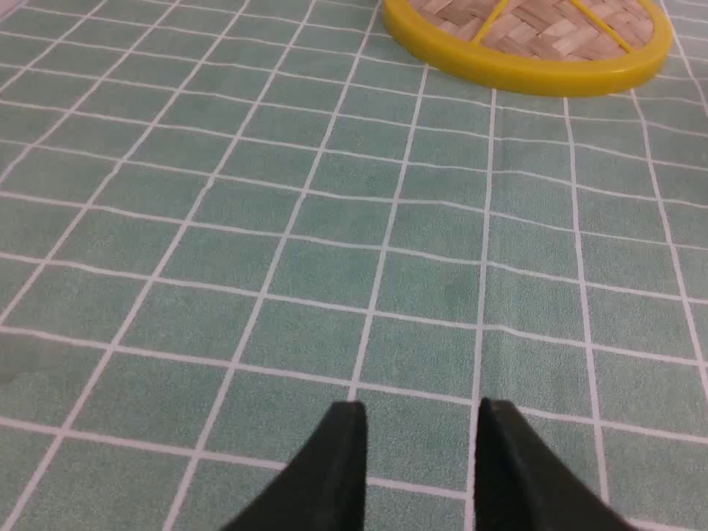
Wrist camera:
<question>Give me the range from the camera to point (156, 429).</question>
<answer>24.6 centimetres</answer>
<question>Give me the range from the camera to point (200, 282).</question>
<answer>30.0 centimetres</answer>
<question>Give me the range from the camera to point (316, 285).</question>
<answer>30.3 centimetres</answer>
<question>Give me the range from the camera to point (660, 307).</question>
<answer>30.4 centimetres</answer>
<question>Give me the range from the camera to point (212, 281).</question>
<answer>30.1 centimetres</answer>
